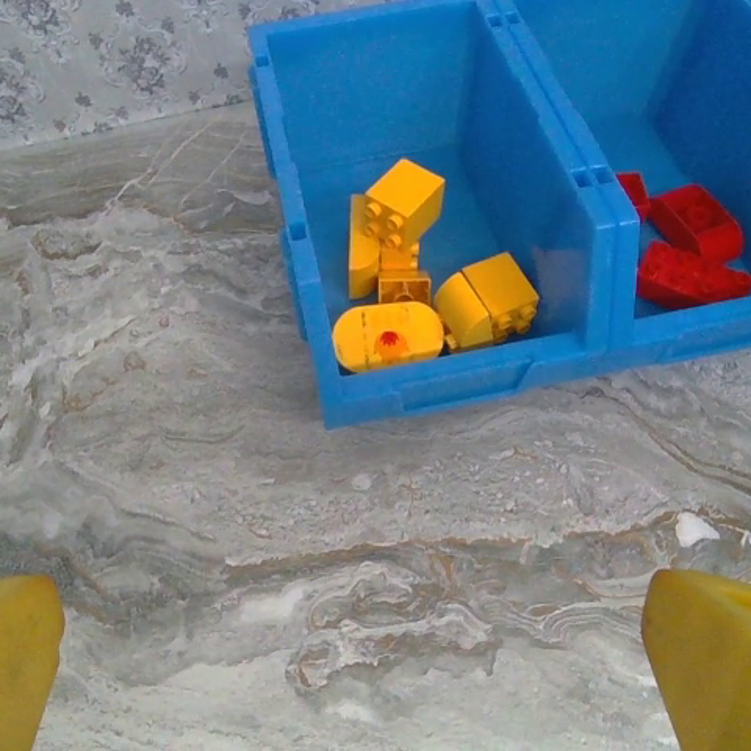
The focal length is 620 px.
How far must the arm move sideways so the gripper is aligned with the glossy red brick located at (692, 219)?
22.5 cm to the right
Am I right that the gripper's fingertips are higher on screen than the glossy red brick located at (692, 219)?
no
